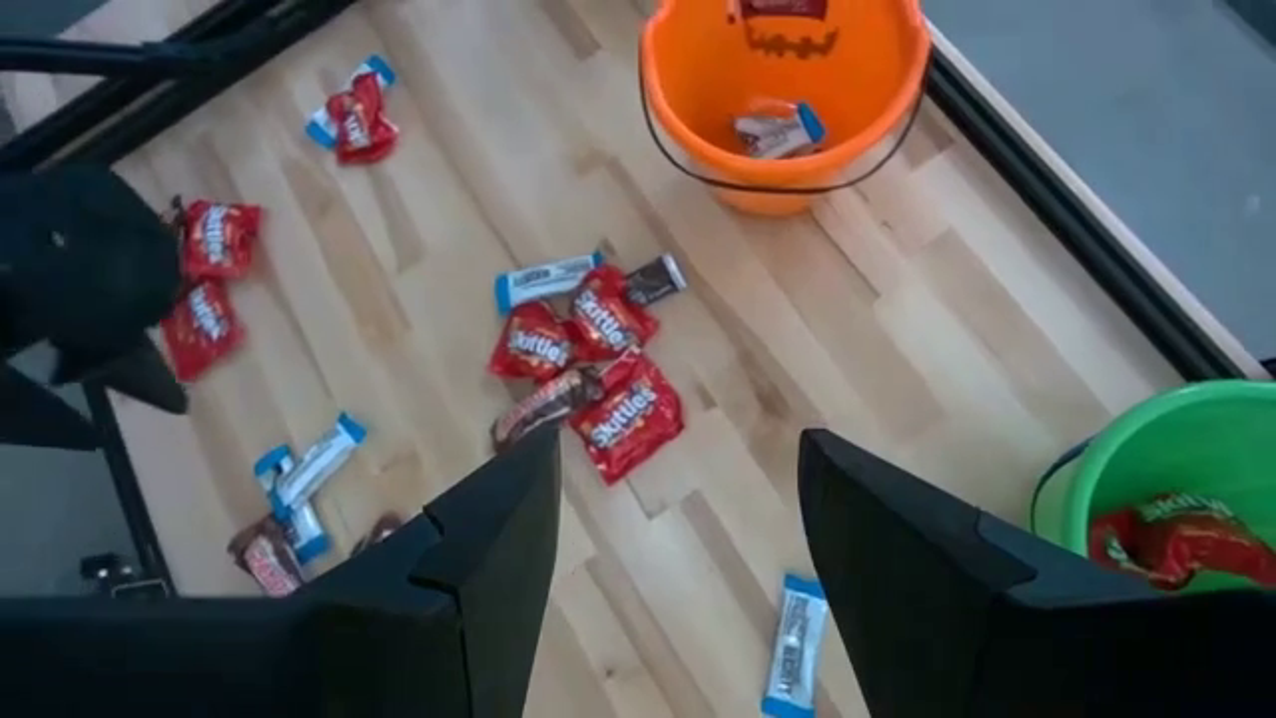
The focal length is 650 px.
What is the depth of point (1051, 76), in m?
1.35
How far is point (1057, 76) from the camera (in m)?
1.35
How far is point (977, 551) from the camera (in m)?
0.07
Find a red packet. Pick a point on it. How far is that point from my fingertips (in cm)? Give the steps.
Where the fingertips would meet: at (698, 466), depth: about 10.9 cm
Red packet: at (355, 106), depth: about 56.8 cm
Forward = object depth - fingertip depth = 56.8 - 10.9 = 45.9 cm
Right of the fingertips: about -25.7 cm
Down from the fingertips: about -23.8 cm
Straight-line distance = sqrt(forward^2 + right^2 + down^2) = sqrt(45.9^2 + (-25.7)^2 + (-23.8)^2) = 57.7 cm
